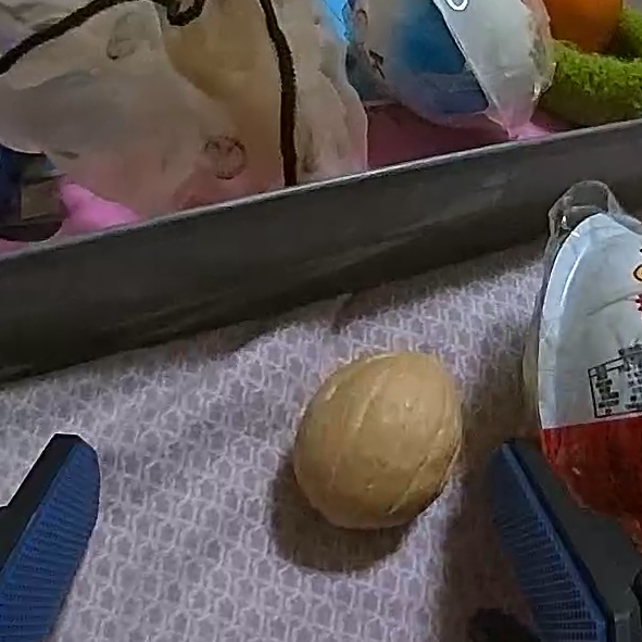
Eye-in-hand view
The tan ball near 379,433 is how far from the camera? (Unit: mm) Close to 108 millimetres.
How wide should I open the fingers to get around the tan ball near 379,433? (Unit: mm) The tan ball near 379,433: about 29 millimetres.
